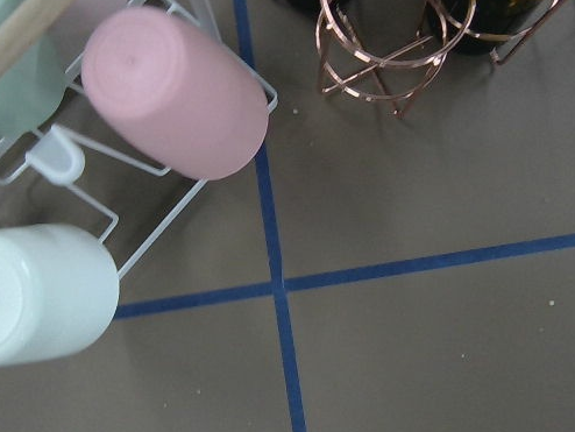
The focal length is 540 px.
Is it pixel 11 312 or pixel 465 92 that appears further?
pixel 465 92

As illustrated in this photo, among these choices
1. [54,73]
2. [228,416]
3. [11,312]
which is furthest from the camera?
[228,416]

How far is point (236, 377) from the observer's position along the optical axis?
0.390 meters

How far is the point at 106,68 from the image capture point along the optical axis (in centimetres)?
25.0

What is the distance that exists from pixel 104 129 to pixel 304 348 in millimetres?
219

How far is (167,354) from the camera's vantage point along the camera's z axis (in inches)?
15.45

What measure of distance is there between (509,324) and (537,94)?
0.174m

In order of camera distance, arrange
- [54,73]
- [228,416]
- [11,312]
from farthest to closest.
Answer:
[228,416]
[54,73]
[11,312]

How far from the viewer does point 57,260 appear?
0.264 m

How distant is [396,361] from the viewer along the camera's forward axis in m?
0.390

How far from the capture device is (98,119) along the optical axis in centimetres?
40.8

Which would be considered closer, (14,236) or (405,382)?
(14,236)

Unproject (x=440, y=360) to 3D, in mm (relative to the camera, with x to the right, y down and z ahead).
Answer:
(111, 105, 390)

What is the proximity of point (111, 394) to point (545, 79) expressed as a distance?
0.398 meters

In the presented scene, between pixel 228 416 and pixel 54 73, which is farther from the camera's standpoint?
pixel 228 416

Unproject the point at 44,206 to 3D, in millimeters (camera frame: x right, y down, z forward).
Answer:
(-178, -7, 403)

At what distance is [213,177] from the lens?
33.9cm

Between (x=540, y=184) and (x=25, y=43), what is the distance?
0.348 metres

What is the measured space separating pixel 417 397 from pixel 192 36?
28.7 cm

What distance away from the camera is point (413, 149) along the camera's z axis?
40.4cm

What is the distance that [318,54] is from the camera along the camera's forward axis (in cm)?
41.1

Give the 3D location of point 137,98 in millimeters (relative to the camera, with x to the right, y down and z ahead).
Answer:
(-68, -53, 248)

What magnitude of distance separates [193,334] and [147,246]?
2.85 inches
